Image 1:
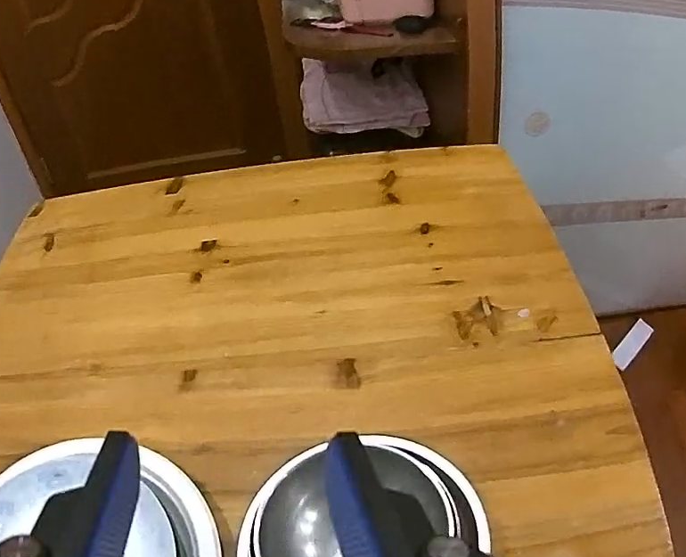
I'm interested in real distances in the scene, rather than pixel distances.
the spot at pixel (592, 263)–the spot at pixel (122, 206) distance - 103.3 centimetres
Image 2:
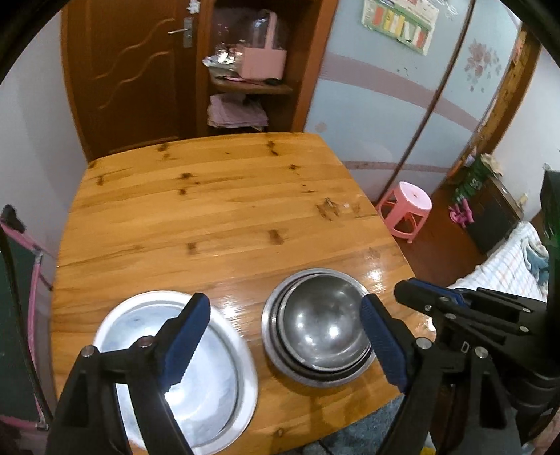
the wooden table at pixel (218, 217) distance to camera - 37.9 centimetres
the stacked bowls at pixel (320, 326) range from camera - 23.0 centimetres
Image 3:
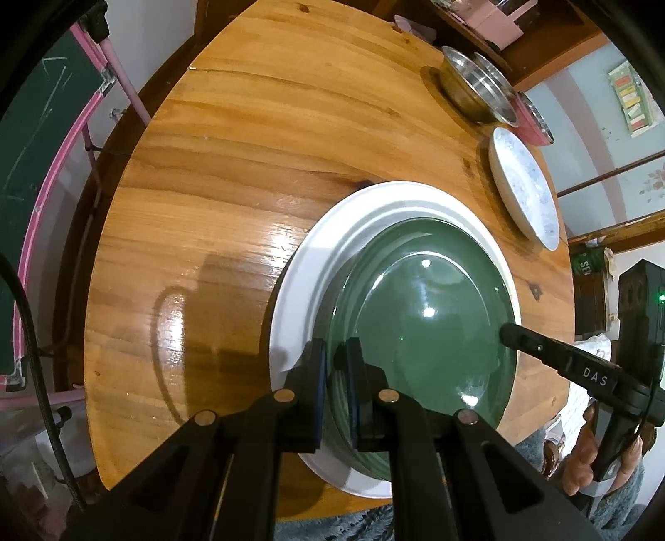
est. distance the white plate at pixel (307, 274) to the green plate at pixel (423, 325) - 8.0 centimetres
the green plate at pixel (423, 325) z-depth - 15.2 centimetres
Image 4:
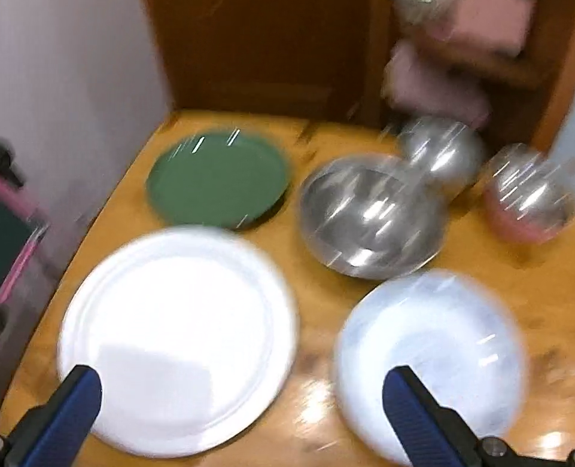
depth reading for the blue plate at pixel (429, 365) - 29.9 centimetres
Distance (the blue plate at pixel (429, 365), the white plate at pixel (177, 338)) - 23.7 centimetres
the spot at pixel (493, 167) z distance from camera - 38.5 centimetres
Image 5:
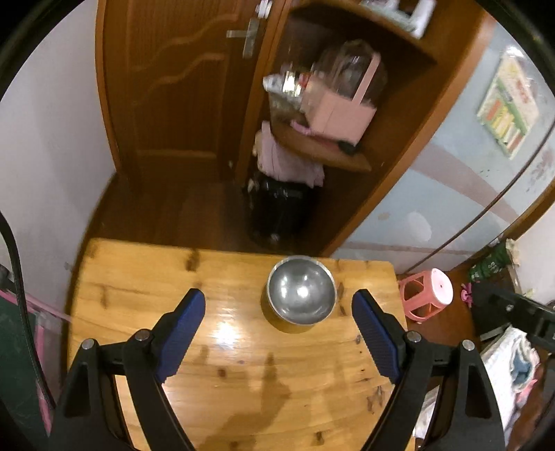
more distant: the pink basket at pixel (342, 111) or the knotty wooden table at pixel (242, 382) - the pink basket
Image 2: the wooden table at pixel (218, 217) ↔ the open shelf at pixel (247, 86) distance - 62.2 centimetres
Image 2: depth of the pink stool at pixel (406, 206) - 114.5 centimetres
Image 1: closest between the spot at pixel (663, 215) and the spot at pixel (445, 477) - the spot at pixel (445, 477)
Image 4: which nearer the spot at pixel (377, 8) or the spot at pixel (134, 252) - the spot at pixel (134, 252)
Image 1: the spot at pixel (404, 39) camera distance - 89.7 centimetres
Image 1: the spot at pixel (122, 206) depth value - 66.5 centimetres
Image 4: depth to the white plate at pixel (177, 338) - 32.4 centimetres
